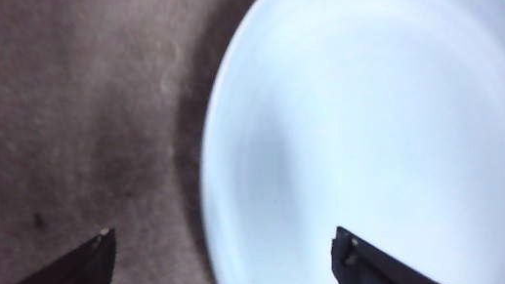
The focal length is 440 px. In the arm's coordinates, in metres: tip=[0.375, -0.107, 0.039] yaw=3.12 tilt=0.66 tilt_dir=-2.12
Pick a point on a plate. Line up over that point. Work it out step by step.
Plate: at (369, 104)
Going straight down, the gripper lands at: (192, 243)
Gap right in the picture: about 0.079 m
Gap up in the picture: about 0.060 m
Picture right, in the arm's axes = (cos(yaw), sin(yaw)) = (cos(3.12), sin(3.12)) = (-1.000, 0.022)
Picture up, in the arm's axes = (-sin(yaw), cos(yaw)) = (-0.022, -1.000)
Move = gap right * picture right + gap up * picture up = 0.079 * (-1.000, 0.022) + 0.060 * (-0.022, -1.000) = (-0.080, -0.058) m
Target = tip + move = (0.375, -0.107) + (-0.080, -0.058) = (0.295, -0.165) m
Distance to move = sqrt((-0.080)^2 + (-0.058)^2) = 0.099 m
Lined up already (within 0.02 m)? 0.099 >= 0.02, so no
